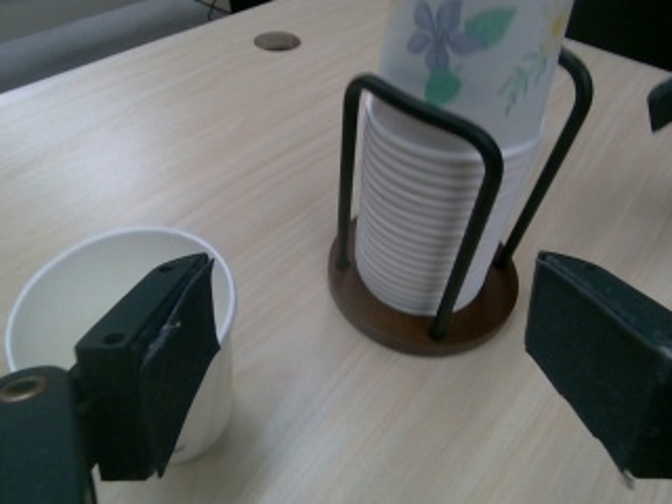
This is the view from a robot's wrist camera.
Q: Compute the depth of the point at x=55, y=347 in camera coordinates. (in cm) Roughly is fine.
A: 16 cm.
Q: Need depth of the point at x=376, y=343 from the camera. (in cm) Roughly is fine.
A: 24 cm.
Q: how much further is the point at x=227, y=49 than the point at x=30, y=137 from the cam
(in cm) Roughly is fine.
A: 12 cm.
Q: For this image, is the point at x=278, y=204 less than 70 cm away from the camera? Write 1 for yes and 0 for no.
A: 1
Q: What depth does the camera see the point at x=486, y=429 at? (in cm) Roughly is fine.
A: 21 cm.
Q: Estimate how far from the lens the point at x=412, y=213 is. (in cm) Roughly is fine.
A: 19 cm.
